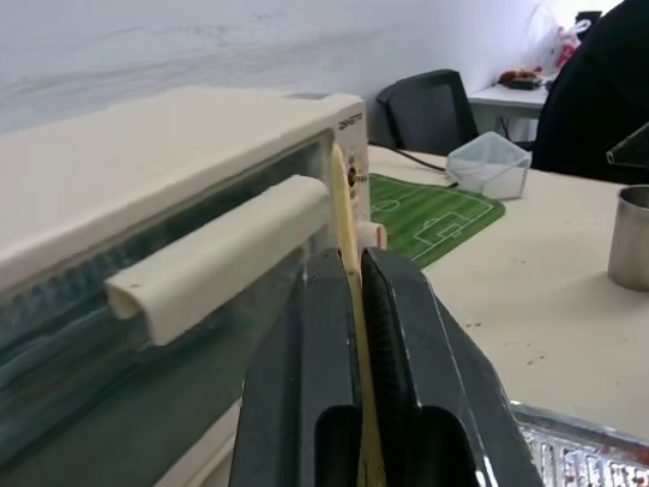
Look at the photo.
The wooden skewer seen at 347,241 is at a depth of 0.102 meters.
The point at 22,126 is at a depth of 0.531 meters.
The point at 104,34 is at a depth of 0.584 meters.
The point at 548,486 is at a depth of 0.264 meters.
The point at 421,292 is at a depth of 0.075 meters.
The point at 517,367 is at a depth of 0.356 meters.
